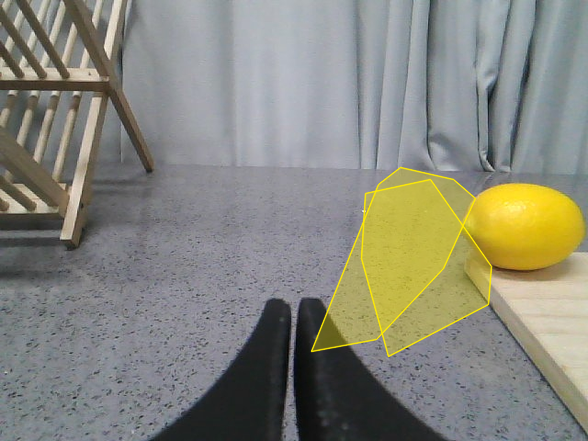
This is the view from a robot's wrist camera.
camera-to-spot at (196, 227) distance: 468 mm
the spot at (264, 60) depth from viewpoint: 684 mm
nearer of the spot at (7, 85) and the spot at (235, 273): the spot at (235, 273)
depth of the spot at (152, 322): 307 mm
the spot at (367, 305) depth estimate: 330 mm
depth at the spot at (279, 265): 388 mm
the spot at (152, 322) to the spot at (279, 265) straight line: 119 mm
